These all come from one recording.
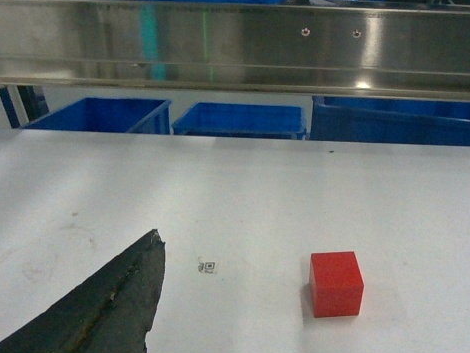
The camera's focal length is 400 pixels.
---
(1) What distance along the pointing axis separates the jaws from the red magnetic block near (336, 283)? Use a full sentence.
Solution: In the gripper's forward direction, the gap from the tips to the red magnetic block near (336, 283) measures 0.133 m.
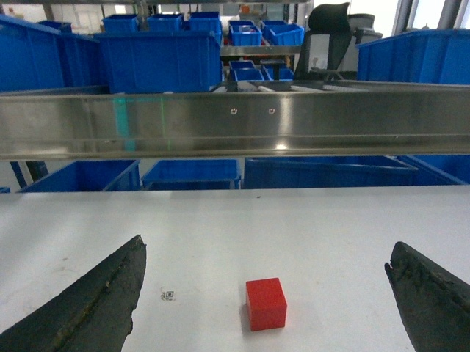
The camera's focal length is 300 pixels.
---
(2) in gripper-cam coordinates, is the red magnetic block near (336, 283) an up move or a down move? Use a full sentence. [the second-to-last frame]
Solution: As shown by the wrist cam, the gripper reaches the red magnetic block near (336, 283) in aim by moving down.
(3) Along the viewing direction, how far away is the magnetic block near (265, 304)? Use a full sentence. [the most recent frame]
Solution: Along the camera's viewing axis, the magnetic block near (265, 304) is 0.283 m out.
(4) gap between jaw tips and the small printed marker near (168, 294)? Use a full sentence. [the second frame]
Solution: The separation between the fingertips and the small printed marker near (168, 294) measures 0.275 m.
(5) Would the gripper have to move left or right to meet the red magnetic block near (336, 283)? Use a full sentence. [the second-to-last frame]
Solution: To grasp the red magnetic block near (336, 283), the jaws have to slide right.
